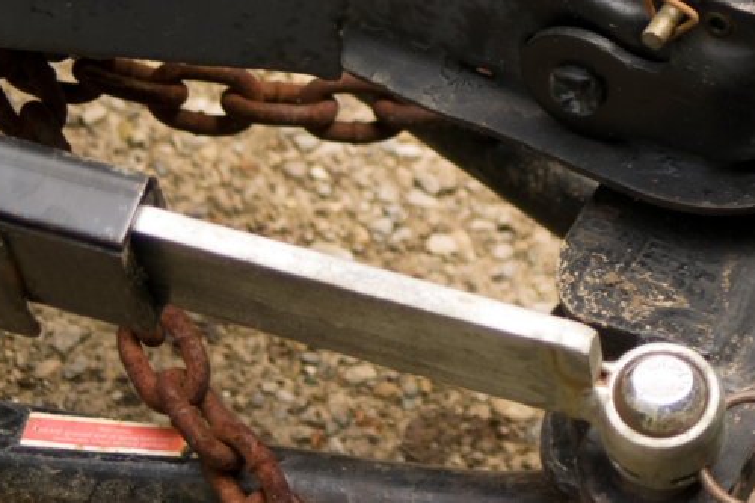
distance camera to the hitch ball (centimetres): 77
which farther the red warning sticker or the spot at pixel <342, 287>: red warning sticker
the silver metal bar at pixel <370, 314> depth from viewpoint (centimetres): 79
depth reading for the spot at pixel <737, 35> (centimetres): 85
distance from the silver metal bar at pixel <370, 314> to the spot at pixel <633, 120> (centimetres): 15
